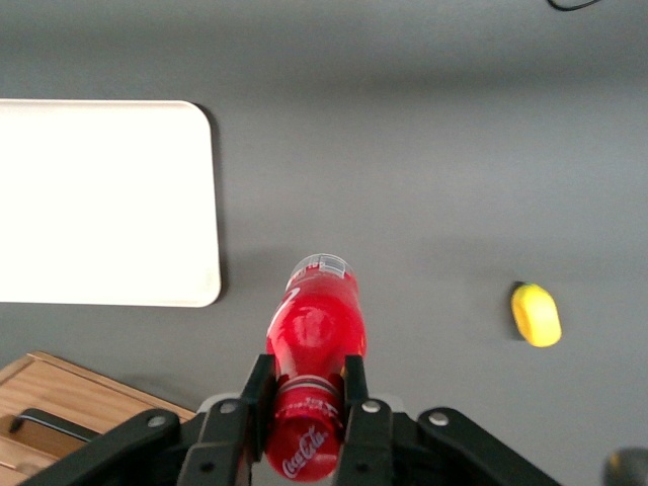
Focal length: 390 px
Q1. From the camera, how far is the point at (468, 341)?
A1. Approximately 0.542 meters.

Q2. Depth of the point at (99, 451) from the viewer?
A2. Approximately 0.091 meters.

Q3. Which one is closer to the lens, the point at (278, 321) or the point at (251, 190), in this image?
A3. The point at (278, 321).

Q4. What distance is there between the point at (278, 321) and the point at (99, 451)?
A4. Approximately 0.099 meters.

